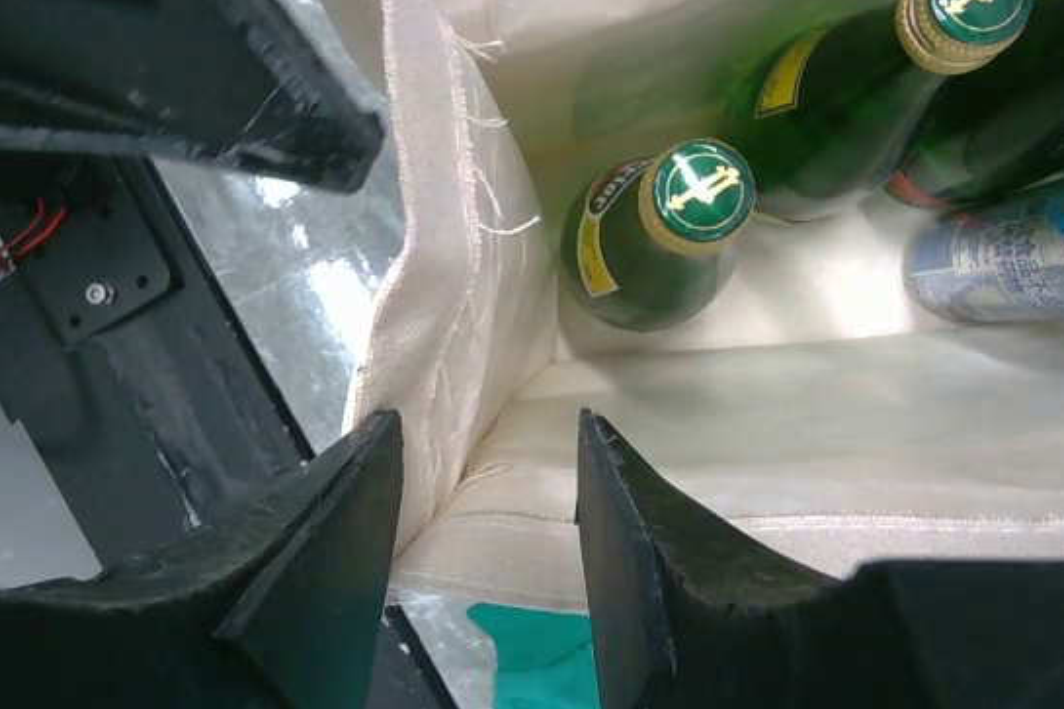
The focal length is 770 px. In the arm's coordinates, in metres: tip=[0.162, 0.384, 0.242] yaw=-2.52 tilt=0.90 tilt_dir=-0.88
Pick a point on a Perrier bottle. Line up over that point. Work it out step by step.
Perrier bottle: pixel (1037, 114)
Spot straight below the gripper: (538, 383)
Offset right in the picture: about 0.173 m
Offset up in the picture: about 0.095 m
Picture right, in the arm's axes = (cos(yaw), sin(yaw)) = (cos(-2.52), sin(-2.52)) = (-0.813, -0.582)
Picture up, in the arm's axes = (-sin(yaw), cos(yaw)) = (0.582, -0.813)
Move = offset right * picture right + offset up * picture up = 0.173 * (-0.813, -0.582) + 0.095 * (0.582, -0.813) = (-0.085, -0.178) m
Target = tip + move = (0.162, 0.384) + (-0.085, -0.178) = (0.077, 0.206) m
Distance to move = sqrt((-0.085)^2 + (-0.178)^2) = 0.197 m
Lined up before the move (within 0.02 m)? 0.197 >= 0.02, so no
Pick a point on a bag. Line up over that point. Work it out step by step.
Bag: pixel (557, 24)
Spot straight below the gripper: (538, 383)
Offset right in the picture: about 0.013 m
Offset up in the picture: about 0.094 m
Picture right, in the arm's axes = (cos(yaw), sin(yaw)) = (cos(-2.52), sin(-2.52)) = (-0.813, -0.582)
Picture up, in the arm's axes = (-sin(yaw), cos(yaw)) = (0.582, -0.813)
Move = offset right * picture right + offset up * picture up = 0.013 * (-0.813, -0.582) + 0.094 * (0.582, -0.813) = (0.044, -0.084) m
Target = tip + move = (0.162, 0.384) + (0.044, -0.084) = (0.206, 0.300) m
Distance to move = sqrt(0.044^2 + (-0.084)^2) = 0.095 m
Lined up before the move (within 0.02 m)? 0.095 >= 0.02, so no
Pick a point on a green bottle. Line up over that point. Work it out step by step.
Green bottle: pixel (668, 231)
Spot straight below the gripper: (538, 383)
Offset right in the picture: about 0.041 m
Offset up in the picture: about 0.045 m
Picture right, in the arm's axes = (cos(yaw), sin(yaw)) = (cos(-2.52), sin(-2.52)) = (-0.813, -0.582)
Picture up, in the arm's axes = (-sin(yaw), cos(yaw)) = (0.582, -0.813)
Move = offset right * picture right + offset up * picture up = 0.041 * (-0.813, -0.582) + 0.045 * (0.582, -0.813) = (-0.007, -0.060) m
Target = tip + move = (0.162, 0.384) + (-0.007, -0.060) = (0.155, 0.324) m
Distance to move = sqrt((-0.007)^2 + (-0.060)^2) = 0.060 m
Lined up before the move (within 0.02 m)? 0.060 >= 0.02, so no
